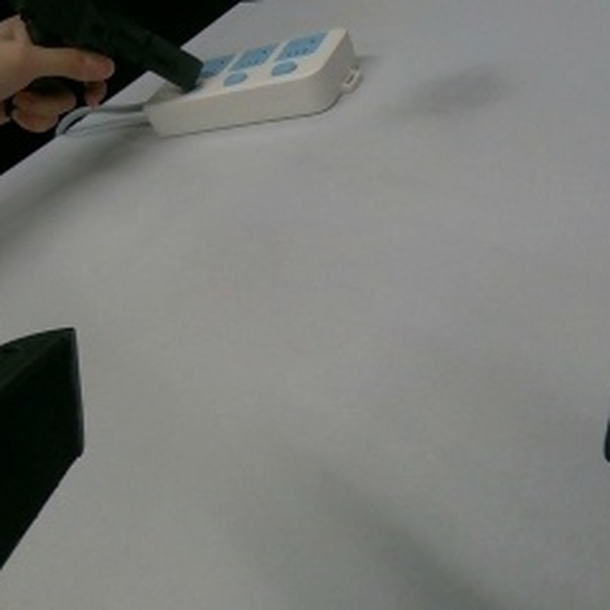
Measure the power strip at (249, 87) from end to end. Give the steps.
True size ≈ 16.8 cm
Endpoints: (145, 113), (358, 62)
Apparent size = √((358 - 145)² + (113 - 62)²) = 219 px
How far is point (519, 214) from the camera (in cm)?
23.3
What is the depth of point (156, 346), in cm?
27.2
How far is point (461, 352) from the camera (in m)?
0.201
